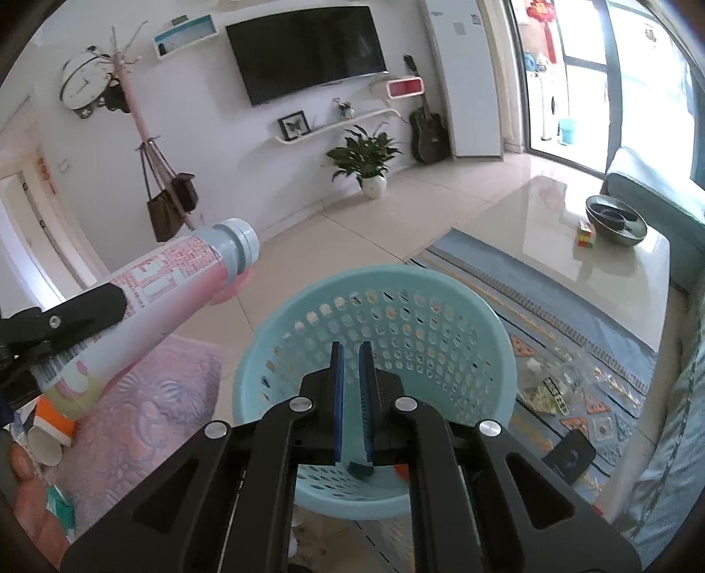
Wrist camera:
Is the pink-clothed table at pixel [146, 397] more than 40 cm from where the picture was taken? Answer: No.
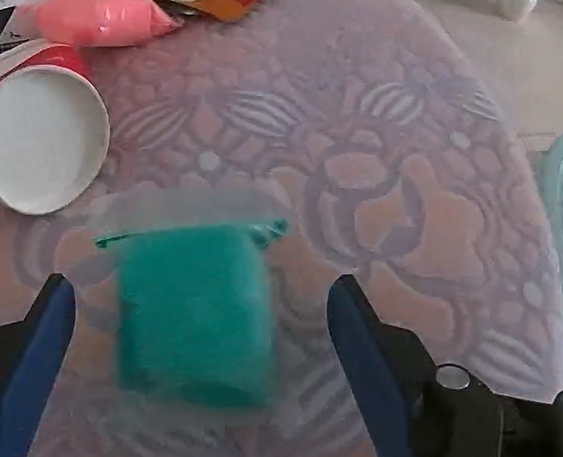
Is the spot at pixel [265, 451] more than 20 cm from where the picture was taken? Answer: No.
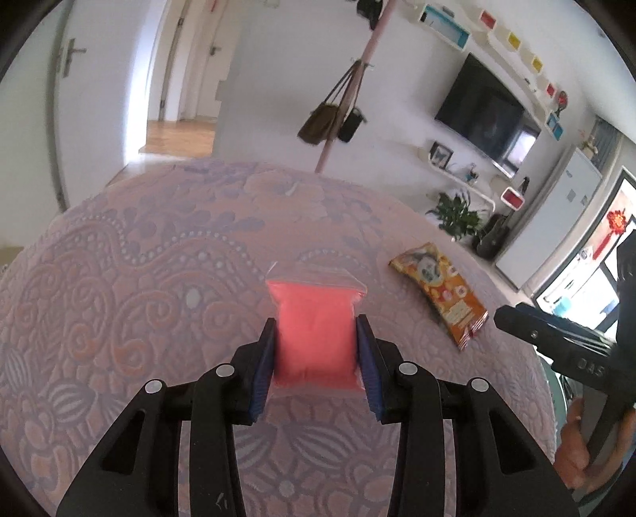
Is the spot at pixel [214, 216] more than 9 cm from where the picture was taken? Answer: Yes.
